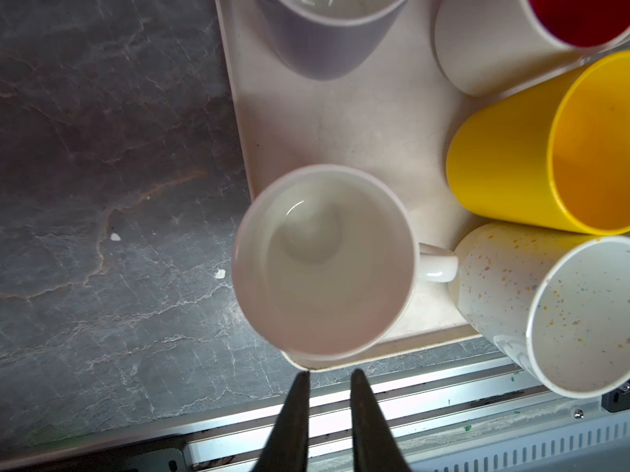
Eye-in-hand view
Question: Say the depth of the spot at pixel (198, 297).
Answer: Depth: 22.0 centimeters.

Question: I want to know how far the spot at pixel (475, 52) is from the camera.
Answer: The depth is 16.1 centimeters.

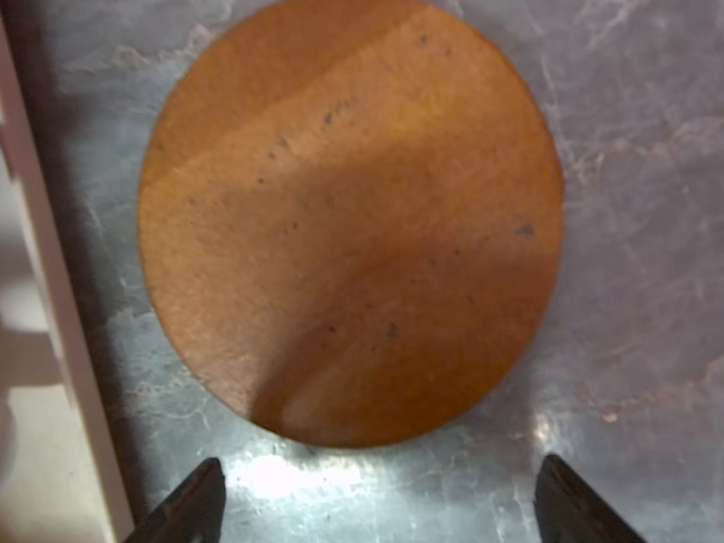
Question: Say the depth of the spot at pixel (395, 468).
Answer: Depth: 11.5 centimeters.

Question: I want to know how far the spot at pixel (429, 94) is from the camera.
Answer: The depth is 9.4 centimeters.

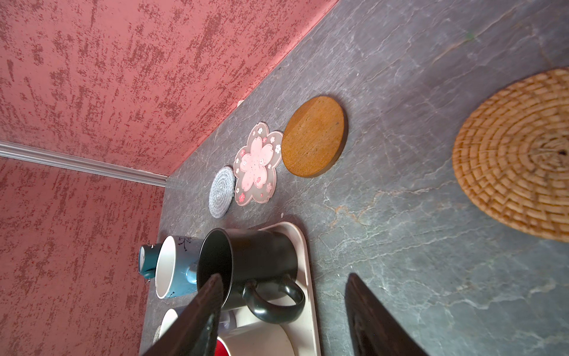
Question: Say the depth of the spot at pixel (512, 83).
Answer: Depth: 15.3 centimeters.

Question: I want to know how far the spot at pixel (489, 292) is from the camera.
Answer: The depth is 13.9 centimeters.

